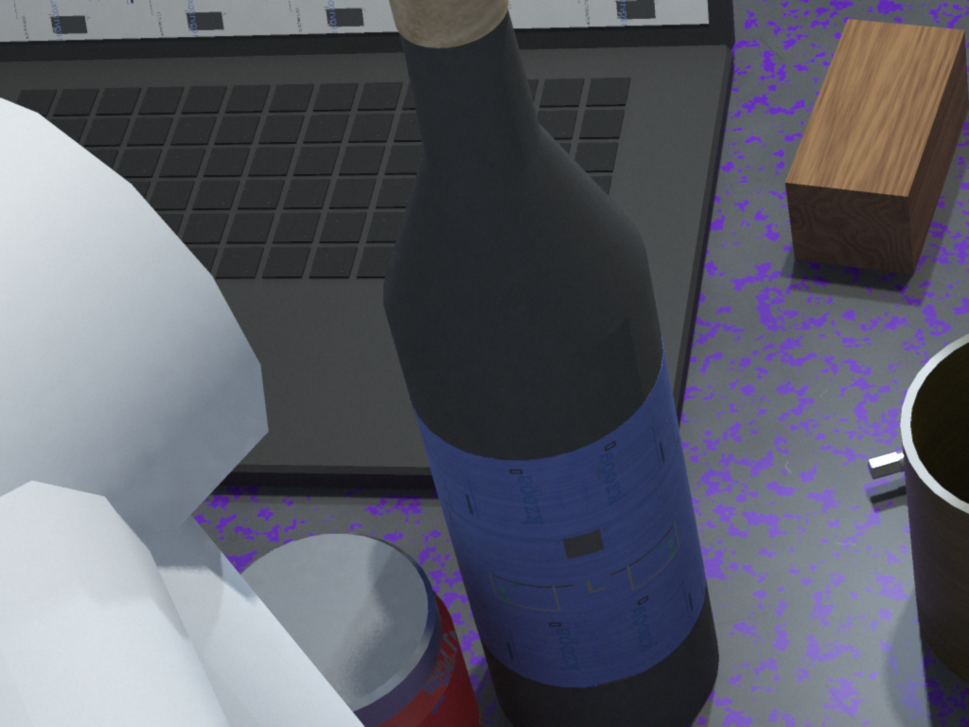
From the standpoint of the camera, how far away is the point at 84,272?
511 millimetres

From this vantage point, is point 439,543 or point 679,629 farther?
point 439,543

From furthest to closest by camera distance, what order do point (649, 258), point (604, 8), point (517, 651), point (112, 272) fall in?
point (604, 8) > point (649, 258) > point (517, 651) > point (112, 272)

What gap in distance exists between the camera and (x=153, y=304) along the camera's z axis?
1.696 ft

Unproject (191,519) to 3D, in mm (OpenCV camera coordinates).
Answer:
(-62, 33, 559)

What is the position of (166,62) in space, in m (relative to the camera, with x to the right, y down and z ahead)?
(-0.135, -0.127, 1.121)

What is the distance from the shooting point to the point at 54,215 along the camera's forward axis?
51.2cm

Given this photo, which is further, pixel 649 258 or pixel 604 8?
pixel 604 8

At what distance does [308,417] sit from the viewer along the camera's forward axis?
96.6cm

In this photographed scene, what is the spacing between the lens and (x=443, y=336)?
0.725m

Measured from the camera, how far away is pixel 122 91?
3.647 feet

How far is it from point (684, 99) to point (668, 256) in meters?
0.087

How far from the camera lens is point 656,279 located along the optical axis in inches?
38.71

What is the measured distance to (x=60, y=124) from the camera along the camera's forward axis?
3.621ft

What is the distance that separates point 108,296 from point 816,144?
0.508 meters

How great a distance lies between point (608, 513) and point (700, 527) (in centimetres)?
14.9

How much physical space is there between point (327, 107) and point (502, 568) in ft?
1.117
